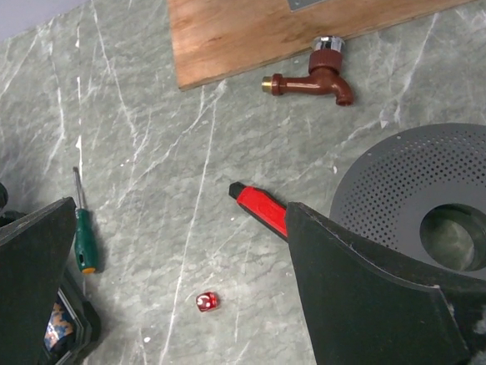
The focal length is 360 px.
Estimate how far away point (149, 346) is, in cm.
41.7
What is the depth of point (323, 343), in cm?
10.7
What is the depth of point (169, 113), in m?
0.513
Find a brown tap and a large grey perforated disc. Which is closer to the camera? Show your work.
Brown tap: at (324, 83), depth: about 42.1 cm
Large grey perforated disc: at (467, 164), depth: about 30.5 cm
Compare the depths: 30.5 < 42.1
Answer: large grey perforated disc
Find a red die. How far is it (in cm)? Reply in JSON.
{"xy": [207, 300], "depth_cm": 39.4}
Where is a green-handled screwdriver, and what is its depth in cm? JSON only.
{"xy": [86, 247], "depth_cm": 46.3}
